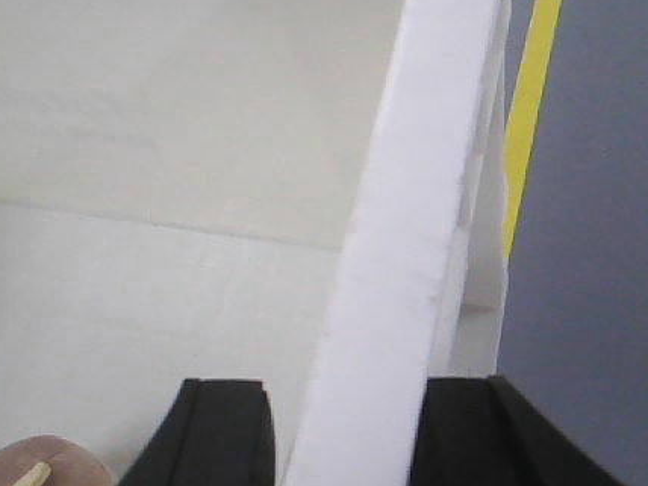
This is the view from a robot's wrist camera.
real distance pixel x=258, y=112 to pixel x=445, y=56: 0.147 m
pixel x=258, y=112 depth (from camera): 0.255 m
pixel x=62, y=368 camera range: 0.350 m
